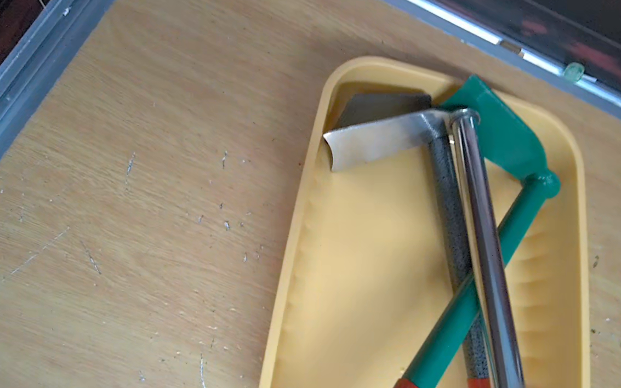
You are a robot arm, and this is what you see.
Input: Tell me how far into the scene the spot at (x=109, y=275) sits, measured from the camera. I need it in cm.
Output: Approximately 31.4 cm.
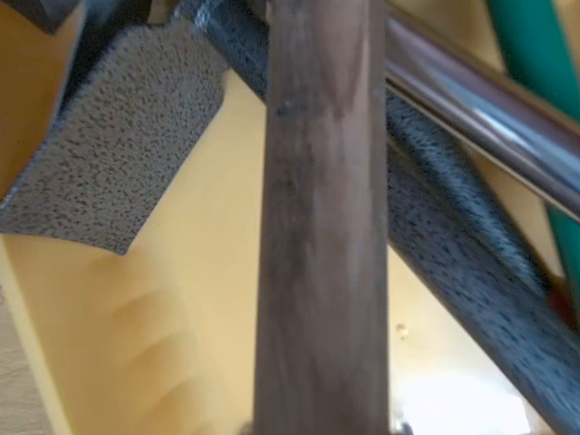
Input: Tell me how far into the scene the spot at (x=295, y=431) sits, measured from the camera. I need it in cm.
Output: Approximately 8.4 cm.
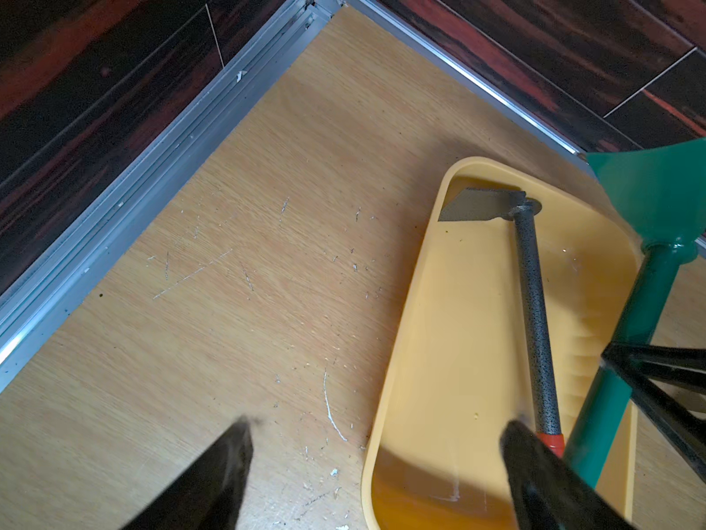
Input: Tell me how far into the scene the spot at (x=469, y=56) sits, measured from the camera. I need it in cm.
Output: Approximately 43.4 cm.
